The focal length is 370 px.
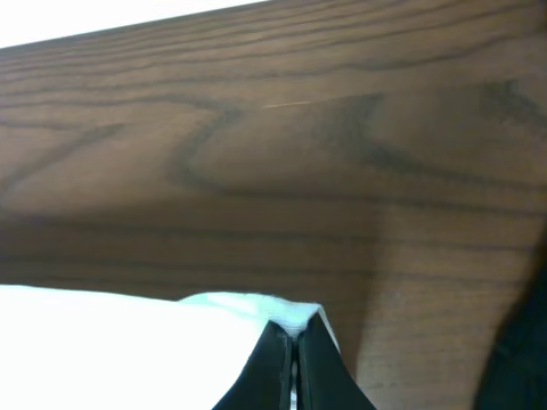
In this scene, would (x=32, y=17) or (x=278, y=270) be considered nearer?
(x=278, y=270)

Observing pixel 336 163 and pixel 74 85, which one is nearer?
pixel 336 163

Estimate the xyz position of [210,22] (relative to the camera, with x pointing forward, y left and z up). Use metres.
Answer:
(0.216, 0.036, 0.107)

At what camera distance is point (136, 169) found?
0.713ft

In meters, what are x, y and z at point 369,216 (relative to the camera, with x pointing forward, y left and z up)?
(0.178, -0.047, -0.006)

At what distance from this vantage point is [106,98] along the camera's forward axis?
229 mm

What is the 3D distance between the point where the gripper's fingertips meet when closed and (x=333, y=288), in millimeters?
88

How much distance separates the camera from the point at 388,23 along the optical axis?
0.188m

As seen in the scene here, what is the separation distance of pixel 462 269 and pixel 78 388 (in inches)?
8.22

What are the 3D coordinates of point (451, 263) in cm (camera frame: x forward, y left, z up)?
(16.5, -8.2, -2.7)

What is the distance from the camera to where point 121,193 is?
21.8 centimetres

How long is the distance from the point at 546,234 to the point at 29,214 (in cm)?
28.2

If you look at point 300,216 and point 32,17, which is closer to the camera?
point 300,216

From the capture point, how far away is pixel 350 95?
189mm

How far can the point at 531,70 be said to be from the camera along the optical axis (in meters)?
0.166

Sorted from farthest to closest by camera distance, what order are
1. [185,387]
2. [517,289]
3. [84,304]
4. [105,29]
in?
[105,29] > [84,304] > [185,387] > [517,289]

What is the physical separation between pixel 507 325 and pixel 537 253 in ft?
0.113

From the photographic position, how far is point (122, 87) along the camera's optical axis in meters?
0.227

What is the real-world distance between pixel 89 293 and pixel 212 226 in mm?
83

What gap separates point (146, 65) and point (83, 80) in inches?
1.73

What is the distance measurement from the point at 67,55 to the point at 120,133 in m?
0.070

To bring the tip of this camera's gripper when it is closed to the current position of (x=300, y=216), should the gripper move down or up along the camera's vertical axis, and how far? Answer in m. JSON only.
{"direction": "up", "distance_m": 0.028}

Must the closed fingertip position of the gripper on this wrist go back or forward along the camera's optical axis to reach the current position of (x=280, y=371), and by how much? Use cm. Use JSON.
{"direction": "back", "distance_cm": 3.1}

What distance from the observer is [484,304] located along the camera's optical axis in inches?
6.28

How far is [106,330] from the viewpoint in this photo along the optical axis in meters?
0.206

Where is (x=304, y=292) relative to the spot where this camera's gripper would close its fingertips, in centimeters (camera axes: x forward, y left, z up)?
(8.7, -1.0, -0.9)

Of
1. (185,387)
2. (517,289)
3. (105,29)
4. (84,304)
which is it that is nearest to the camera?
(517,289)
